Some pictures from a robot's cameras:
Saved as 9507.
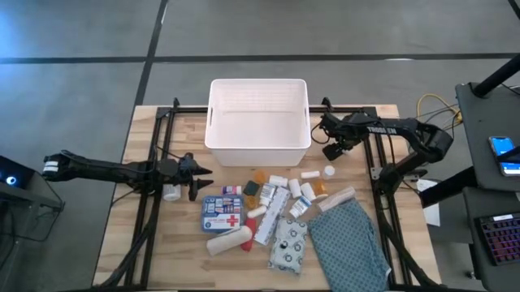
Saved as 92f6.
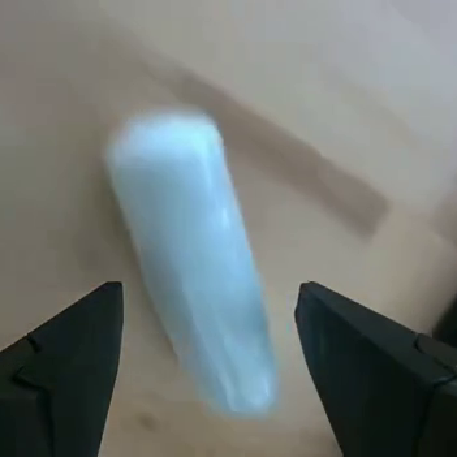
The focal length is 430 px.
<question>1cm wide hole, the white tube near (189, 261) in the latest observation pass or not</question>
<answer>No.</answer>
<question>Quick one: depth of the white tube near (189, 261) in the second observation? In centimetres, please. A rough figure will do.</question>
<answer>11cm.</answer>
